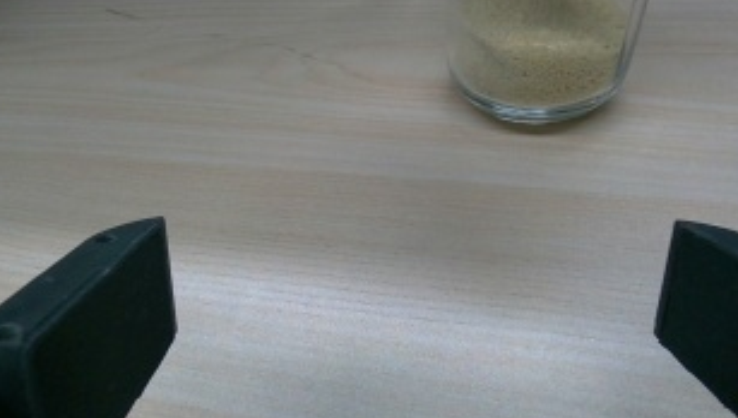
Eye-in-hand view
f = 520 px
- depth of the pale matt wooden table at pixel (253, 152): 22 centimetres
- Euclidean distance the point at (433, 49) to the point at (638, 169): 11 centimetres
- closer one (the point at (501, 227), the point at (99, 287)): the point at (99, 287)
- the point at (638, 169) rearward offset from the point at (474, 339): 4 centimetres
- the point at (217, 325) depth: 16 centimetres
